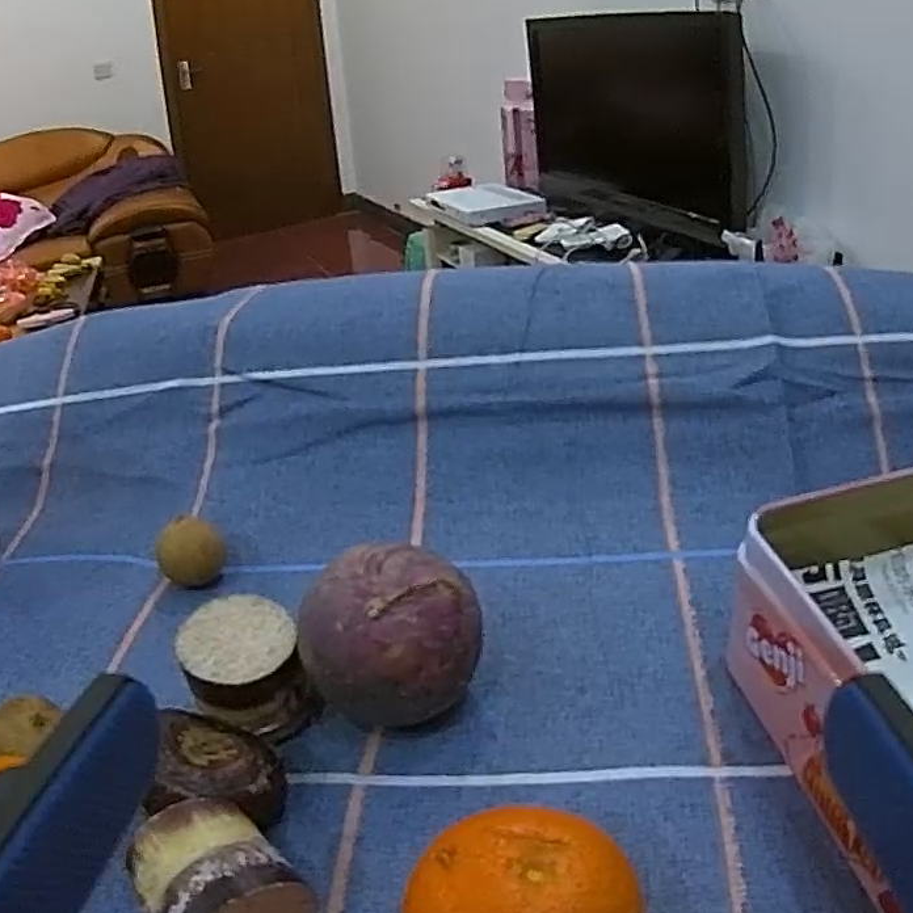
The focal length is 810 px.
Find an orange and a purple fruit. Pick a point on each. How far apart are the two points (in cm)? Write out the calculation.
Orange: pixel (522, 908), depth ≈ 12.6 cm
Purple fruit: pixel (391, 623), depth ≈ 18.7 cm
Gap across the image ≈ 5.0 cm
Depth gap = 18.7 − 12.6 = 6.1 cm
Total distance = √(gap across the image² + depth gap²) = √(5.0² + 6.1²) = 7.9 cm
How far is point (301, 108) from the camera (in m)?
3.988
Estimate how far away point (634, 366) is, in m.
0.308
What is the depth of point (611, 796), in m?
0.183
